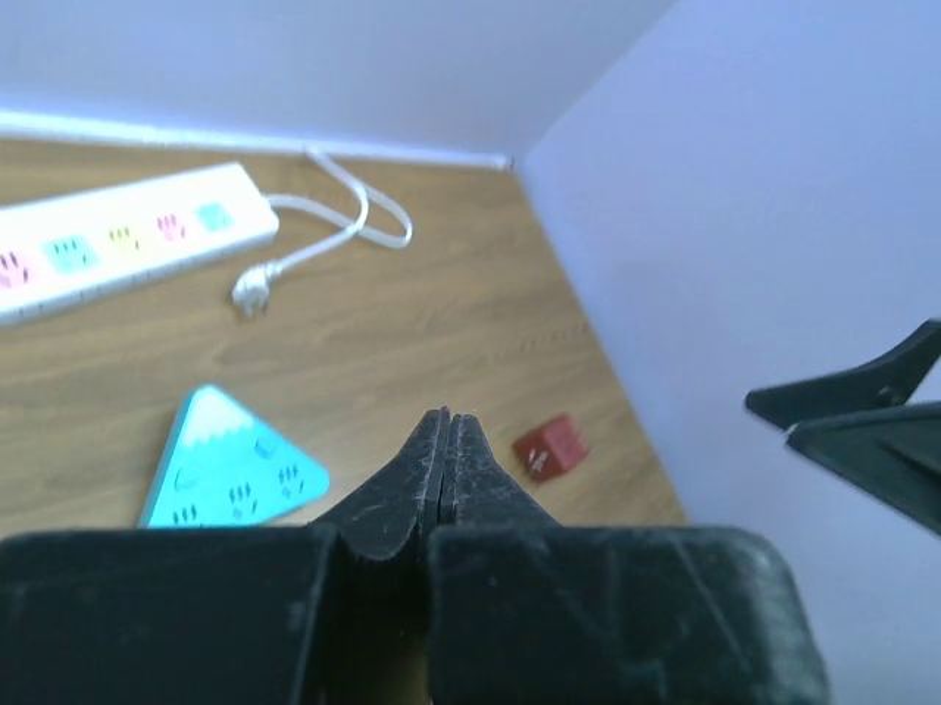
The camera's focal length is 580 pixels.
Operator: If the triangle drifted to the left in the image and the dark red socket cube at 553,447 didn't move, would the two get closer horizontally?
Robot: no
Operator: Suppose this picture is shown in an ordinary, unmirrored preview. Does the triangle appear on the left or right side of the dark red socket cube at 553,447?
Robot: left
